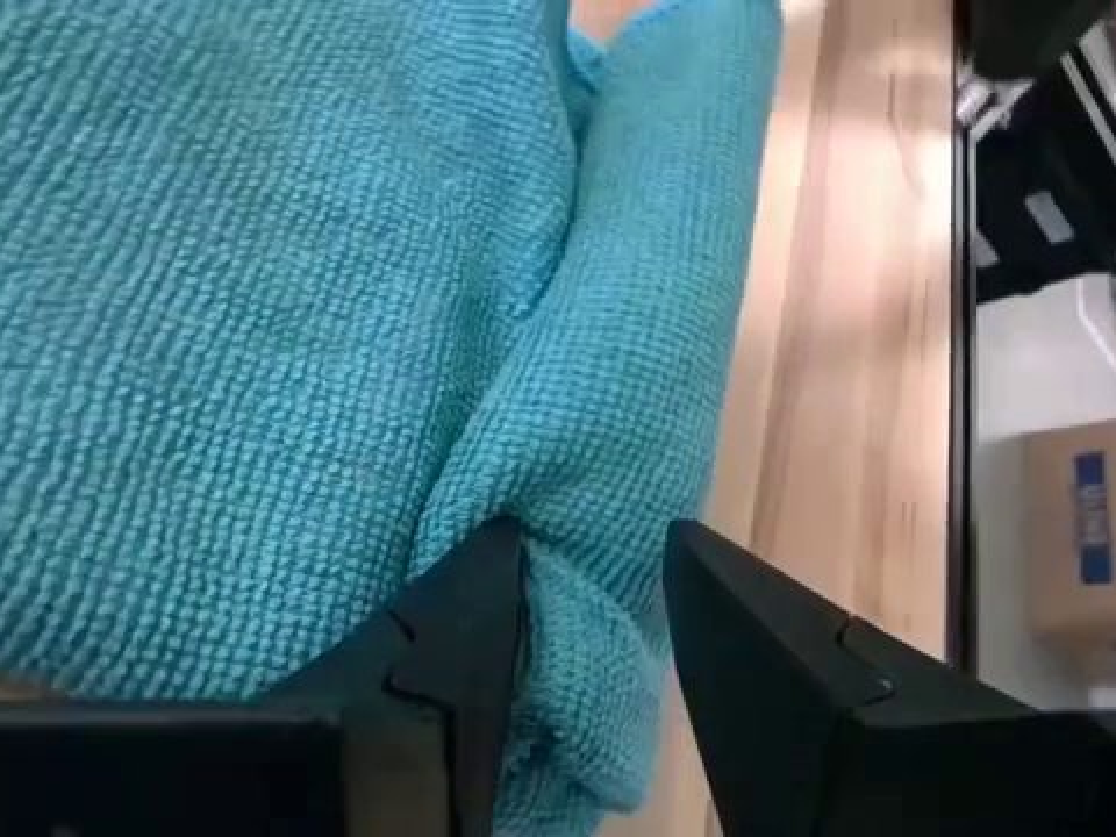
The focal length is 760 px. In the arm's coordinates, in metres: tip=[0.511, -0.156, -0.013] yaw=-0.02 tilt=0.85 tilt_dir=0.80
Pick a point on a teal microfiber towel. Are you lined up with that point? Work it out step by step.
Teal microfiber towel: pixel (263, 268)
Going straight down, the gripper lands at: (605, 556)
Error right in the picture: about -0.046 m
Error up in the picture: about 0.040 m
Picture right, in the arm's axes = (cos(yaw), sin(yaw)) = (cos(-0.02), sin(-0.02)) = (1.000, -0.020)
Picture up, in the arm's axes = (-sin(yaw), cos(yaw)) = (0.020, 1.000)
Move = error right * picture right + error up * picture up = -0.046 * (1.000, -0.020) + 0.040 * (0.020, 1.000) = (-0.045, 0.041) m
New position = tip + move = (0.511, -0.156) + (-0.045, 0.041) = (0.466, -0.115) m
Length of the move = sqrt((-0.045)^2 + 0.041^2) = 0.061 m
Lined up (within 0.02 m)? 0.061 >= 0.02, so no
